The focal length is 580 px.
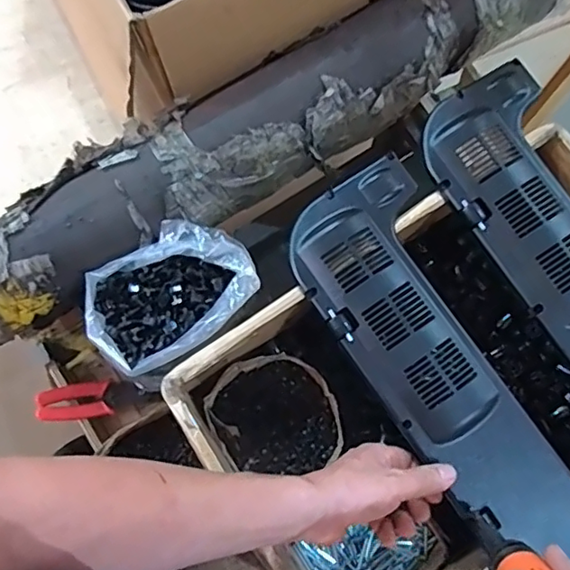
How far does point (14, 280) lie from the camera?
0.60 meters

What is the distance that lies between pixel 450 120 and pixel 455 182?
0.228 feet

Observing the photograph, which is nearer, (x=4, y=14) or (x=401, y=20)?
(x=401, y=20)

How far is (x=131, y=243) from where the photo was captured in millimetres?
624

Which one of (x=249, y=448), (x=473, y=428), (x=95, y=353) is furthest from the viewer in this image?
(x=95, y=353)

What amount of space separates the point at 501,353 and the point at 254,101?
0.41 metres

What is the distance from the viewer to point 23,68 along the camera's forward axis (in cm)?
85.7

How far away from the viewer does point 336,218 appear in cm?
59.6

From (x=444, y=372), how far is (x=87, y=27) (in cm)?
89.6

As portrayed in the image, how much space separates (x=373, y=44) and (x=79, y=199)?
1.178 feet

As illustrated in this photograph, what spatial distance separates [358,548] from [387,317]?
11.23 inches

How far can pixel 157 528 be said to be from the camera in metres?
0.41

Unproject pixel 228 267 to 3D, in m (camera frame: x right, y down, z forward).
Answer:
(-0.059, -0.018, 0.612)

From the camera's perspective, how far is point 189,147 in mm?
614

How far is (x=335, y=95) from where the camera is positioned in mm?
622

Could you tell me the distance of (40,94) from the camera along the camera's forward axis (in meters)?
0.85

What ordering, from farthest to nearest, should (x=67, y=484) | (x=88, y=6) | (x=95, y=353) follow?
(x=88, y=6) > (x=95, y=353) > (x=67, y=484)

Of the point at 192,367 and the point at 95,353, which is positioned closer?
the point at 192,367

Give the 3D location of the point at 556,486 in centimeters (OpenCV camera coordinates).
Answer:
(26.5, 19.7, 54.6)

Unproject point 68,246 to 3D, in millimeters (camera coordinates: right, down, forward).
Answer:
(-223, -39, 606)

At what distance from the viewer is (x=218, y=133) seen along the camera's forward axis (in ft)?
2.05

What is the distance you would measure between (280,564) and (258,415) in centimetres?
18.3

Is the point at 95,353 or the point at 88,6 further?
the point at 88,6
